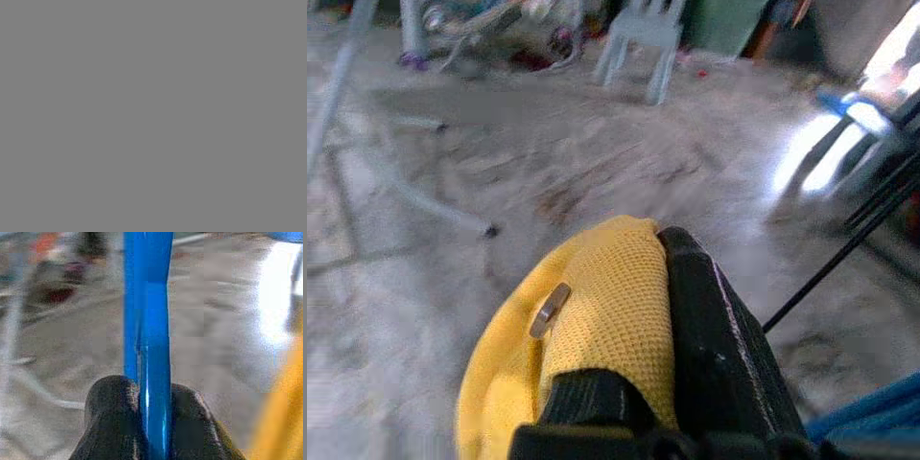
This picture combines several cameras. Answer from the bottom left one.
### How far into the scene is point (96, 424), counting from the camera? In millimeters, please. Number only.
70

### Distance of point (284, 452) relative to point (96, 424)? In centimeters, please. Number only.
25.1

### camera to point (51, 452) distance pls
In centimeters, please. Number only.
100.0

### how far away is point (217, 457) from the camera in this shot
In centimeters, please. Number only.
6.3

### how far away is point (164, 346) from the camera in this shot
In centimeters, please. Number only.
7.8

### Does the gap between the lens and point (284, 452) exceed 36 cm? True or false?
False

